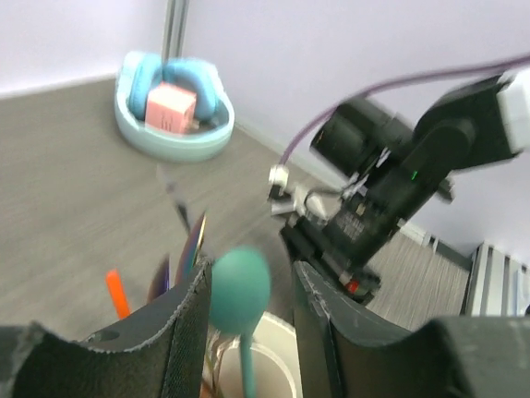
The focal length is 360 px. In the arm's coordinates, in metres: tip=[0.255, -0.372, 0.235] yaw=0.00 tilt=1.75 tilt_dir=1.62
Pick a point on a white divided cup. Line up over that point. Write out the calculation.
White divided cup: pixel (276, 387)
Going straight down, the gripper lands at: (242, 302)
Error right in the image ≈ 0.042 m
Error up in the image ≈ 0.008 m, after correcting for the viewing angle (in raw pixels, the point is below the landing spot)
Image right, in the arm's axes = (cos(yaw), sin(yaw)) = (cos(0.00), sin(0.00)) = (1.000, 0.000)
Image up, in the arm's axes = (-sin(yaw), cos(yaw)) = (0.000, 1.000)
Move = error right × image right + error up × image up = 0.042 × (1.000, 0.000) + 0.008 × (0.000, 1.000) = (0.042, 0.008) m
New position = tip + move = (0.255, -0.372) + (0.042, 0.008) = (0.297, -0.364) m
Length of the move = √(0.042² + 0.008²) = 0.043 m
Lined up to begin with (within 0.02 m)? 0.043 ≥ 0.02, so no
